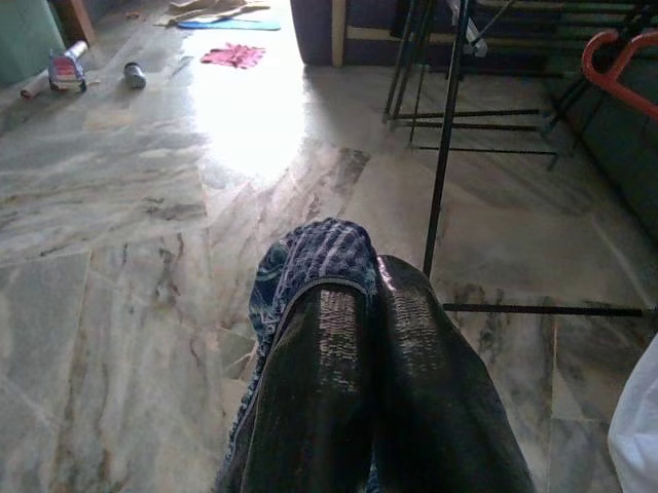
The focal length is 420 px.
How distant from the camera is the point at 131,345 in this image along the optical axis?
0.81 meters

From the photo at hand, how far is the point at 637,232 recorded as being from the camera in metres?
1.03

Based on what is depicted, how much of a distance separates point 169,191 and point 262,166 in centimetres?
26.0

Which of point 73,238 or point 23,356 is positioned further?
point 73,238

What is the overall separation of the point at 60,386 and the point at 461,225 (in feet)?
3.00

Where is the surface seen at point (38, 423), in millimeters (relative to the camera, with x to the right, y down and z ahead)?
(-504, 303, 712)

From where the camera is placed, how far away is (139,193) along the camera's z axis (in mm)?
1098

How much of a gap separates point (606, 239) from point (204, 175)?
1.05m

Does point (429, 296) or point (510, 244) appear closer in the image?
point (429, 296)

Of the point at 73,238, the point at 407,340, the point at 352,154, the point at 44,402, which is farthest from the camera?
the point at 352,154

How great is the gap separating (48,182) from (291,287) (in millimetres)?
1306

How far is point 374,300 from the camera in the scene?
7.4 centimetres

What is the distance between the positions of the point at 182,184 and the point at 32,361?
1.762 feet

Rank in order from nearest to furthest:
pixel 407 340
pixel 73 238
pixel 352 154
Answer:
pixel 407 340
pixel 73 238
pixel 352 154

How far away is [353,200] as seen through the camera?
3.573 feet

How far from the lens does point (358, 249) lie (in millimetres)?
79

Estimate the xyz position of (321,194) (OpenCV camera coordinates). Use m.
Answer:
(-0.031, -0.138, 1.103)

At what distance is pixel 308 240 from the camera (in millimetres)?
84

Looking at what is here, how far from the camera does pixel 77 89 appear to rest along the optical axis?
1.44 metres

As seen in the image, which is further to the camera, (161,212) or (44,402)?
(161,212)

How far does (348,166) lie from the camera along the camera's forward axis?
1.19 m

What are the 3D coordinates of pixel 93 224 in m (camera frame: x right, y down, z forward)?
(-0.590, -0.055, 1.021)

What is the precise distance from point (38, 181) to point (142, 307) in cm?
56.9
